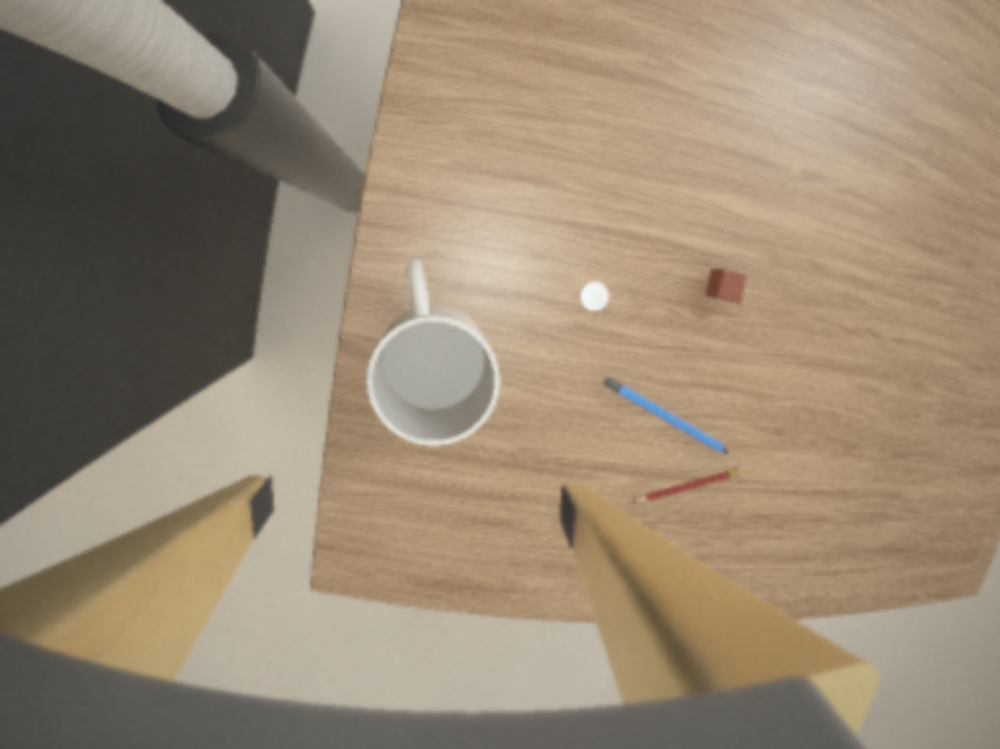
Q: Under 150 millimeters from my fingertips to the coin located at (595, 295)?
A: no
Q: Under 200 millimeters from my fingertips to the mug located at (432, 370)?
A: no
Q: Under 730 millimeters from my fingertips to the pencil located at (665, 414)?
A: yes
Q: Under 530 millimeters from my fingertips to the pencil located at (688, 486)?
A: yes
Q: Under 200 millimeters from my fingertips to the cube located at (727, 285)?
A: no
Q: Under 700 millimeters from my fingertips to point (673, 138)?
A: yes
